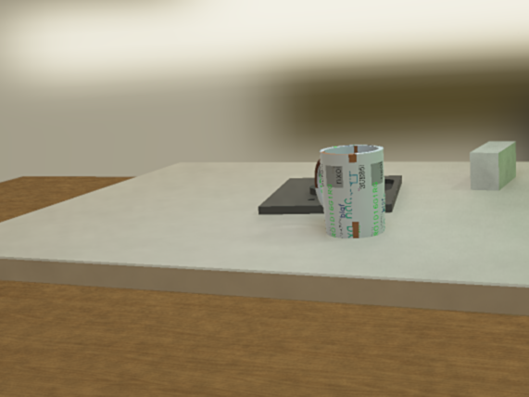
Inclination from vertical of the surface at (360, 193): 1°
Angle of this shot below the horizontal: 11°
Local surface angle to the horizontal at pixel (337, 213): 88°
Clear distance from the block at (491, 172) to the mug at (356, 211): 23 cm
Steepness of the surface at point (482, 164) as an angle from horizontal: 90°
